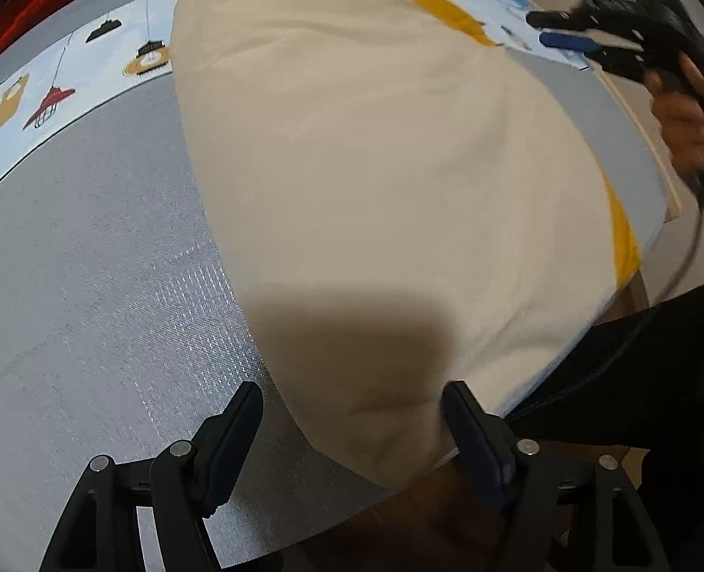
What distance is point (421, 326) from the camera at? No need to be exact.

0.14 meters

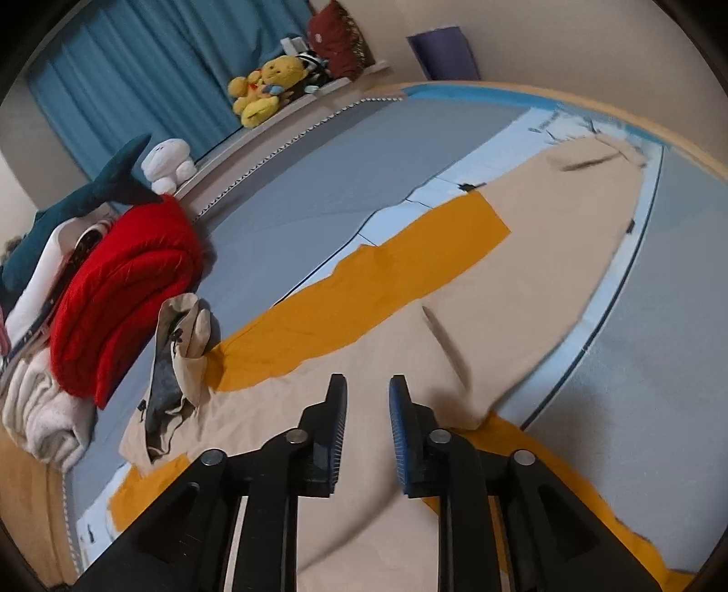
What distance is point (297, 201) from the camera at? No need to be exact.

0.55 meters

